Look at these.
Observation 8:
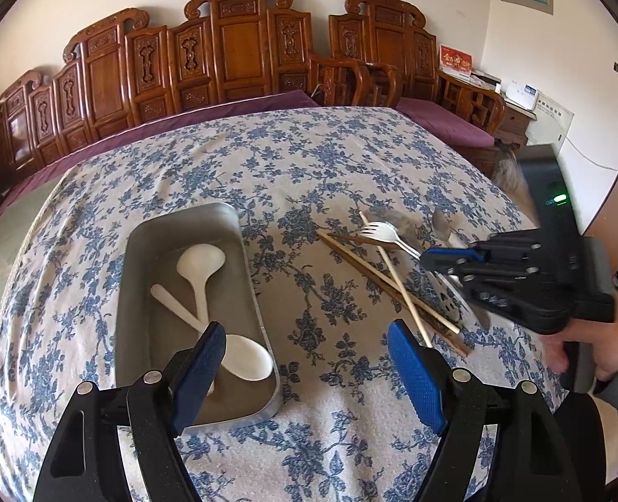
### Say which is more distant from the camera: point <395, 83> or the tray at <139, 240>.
Point <395, 83>

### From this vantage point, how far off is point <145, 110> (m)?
Roughly 0.944 m

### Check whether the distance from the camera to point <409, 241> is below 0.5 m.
Yes

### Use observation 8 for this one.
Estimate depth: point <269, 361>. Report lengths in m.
Roughly 0.182 m

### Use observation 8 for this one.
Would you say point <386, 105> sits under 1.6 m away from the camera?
Yes

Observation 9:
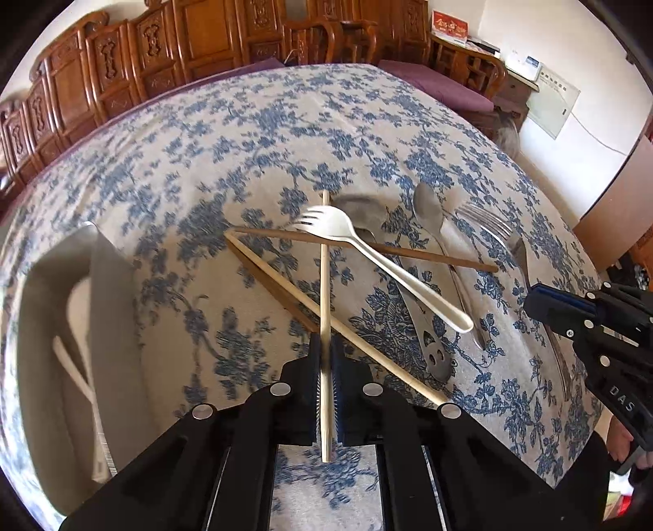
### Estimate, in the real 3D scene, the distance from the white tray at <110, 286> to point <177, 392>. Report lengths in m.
Roughly 0.084 m

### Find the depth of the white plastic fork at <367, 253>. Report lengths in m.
Roughly 0.165 m

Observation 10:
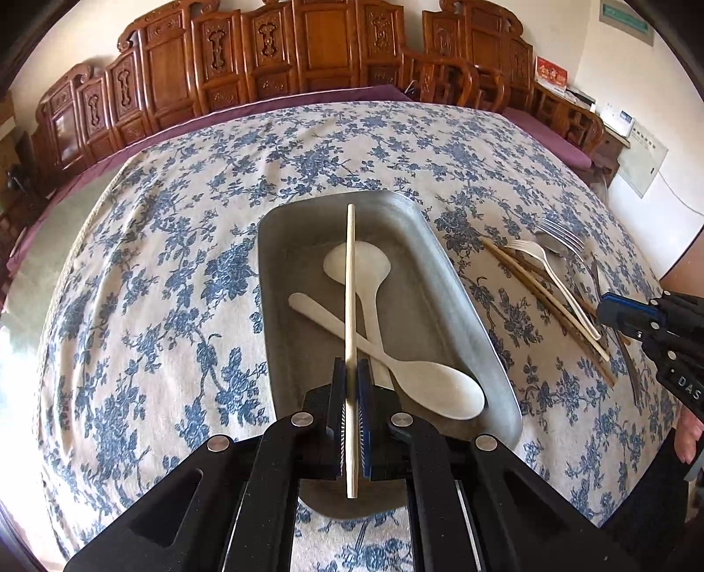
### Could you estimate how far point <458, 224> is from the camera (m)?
Roughly 0.267 m

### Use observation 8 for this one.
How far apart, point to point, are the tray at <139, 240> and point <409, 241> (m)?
Roughly 0.315 m

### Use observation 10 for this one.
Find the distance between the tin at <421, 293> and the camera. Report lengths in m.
Roughly 0.219 m

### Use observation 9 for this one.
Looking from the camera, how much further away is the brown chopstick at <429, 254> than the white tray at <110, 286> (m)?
Roughly 0.061 m

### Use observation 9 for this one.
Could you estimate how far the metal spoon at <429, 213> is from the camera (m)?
Roughly 0.193 m

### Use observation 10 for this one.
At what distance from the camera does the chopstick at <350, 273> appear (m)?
Roughly 0.154 m

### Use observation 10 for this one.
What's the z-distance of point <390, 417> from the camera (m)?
Roughly 0.080 m

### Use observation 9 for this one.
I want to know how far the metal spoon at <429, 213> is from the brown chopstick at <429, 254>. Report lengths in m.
Roughly 0.038 m

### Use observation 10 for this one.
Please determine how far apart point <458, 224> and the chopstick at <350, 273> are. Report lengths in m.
Roughly 0.174 m

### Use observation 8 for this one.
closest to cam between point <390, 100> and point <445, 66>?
Point <390, 100>

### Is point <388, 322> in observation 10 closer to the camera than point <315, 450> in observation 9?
No

